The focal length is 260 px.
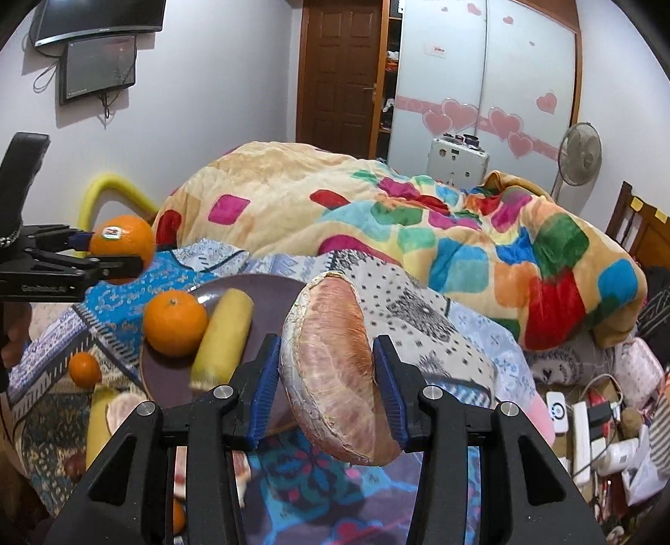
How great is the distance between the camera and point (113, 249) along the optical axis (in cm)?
15.2

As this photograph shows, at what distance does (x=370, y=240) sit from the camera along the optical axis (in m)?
0.457

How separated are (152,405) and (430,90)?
2.070m

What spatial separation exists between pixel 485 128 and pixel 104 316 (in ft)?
6.959

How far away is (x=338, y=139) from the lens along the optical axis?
2.402 m

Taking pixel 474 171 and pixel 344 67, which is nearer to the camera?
pixel 474 171

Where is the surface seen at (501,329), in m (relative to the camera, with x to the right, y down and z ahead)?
(0.288, 0.095, 0.384)

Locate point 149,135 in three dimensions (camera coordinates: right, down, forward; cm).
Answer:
(-97.6, -73.7, 101.4)

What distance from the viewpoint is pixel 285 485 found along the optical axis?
13.4cm

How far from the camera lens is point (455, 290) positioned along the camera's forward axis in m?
0.432

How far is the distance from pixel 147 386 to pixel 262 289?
164 millimetres

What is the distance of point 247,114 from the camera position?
178.9 centimetres

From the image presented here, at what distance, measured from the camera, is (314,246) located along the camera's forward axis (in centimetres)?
43.9

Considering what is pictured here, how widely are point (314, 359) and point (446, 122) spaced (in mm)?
1992

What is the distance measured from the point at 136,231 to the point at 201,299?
116 millimetres

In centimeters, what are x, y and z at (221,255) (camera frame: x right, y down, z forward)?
(-20.5, -3.1, 45.2)

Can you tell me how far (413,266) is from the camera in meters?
0.449

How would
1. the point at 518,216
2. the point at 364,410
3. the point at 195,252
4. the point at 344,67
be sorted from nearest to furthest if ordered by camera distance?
the point at 364,410 → the point at 195,252 → the point at 518,216 → the point at 344,67

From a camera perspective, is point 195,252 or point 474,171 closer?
point 195,252

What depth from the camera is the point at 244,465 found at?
0.136 meters

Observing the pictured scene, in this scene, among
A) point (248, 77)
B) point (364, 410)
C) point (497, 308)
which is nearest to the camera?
point (364, 410)

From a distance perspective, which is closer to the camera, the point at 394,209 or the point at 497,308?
the point at 497,308

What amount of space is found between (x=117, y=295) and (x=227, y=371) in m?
0.237
